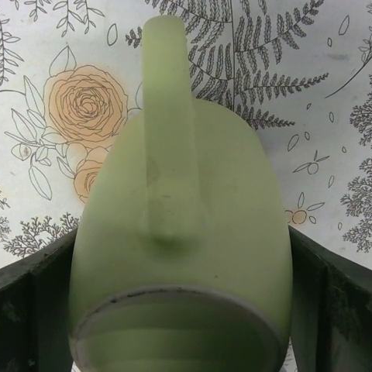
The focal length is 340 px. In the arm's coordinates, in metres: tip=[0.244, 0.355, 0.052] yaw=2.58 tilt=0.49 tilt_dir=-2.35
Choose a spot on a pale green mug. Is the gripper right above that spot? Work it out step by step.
Pale green mug: at (180, 233)
Spot straight below the gripper: (184, 230)
Gap right in the image ≈ -0.006 m
Gap up in the image ≈ 0.033 m
Image right, in the arm's axes = (cos(yaw), sin(yaw)) = (cos(2.58), sin(2.58)) = (-0.846, 0.533)
Image up, in the arm's axes = (-sin(yaw), cos(yaw)) = (-0.533, -0.846)
Move = gap right × image right + gap up × image up = -0.006 × (-0.846, 0.533) + 0.033 × (-0.533, -0.846) = (-0.013, -0.031) m
New position = tip + move = (0.244, 0.355) + (-0.013, -0.031) = (0.231, 0.324) m
Distance to move = √((-0.013)² + (-0.031)²) = 0.034 m
Lined up (within 0.02 m)? 0.034 ≥ 0.02, so no
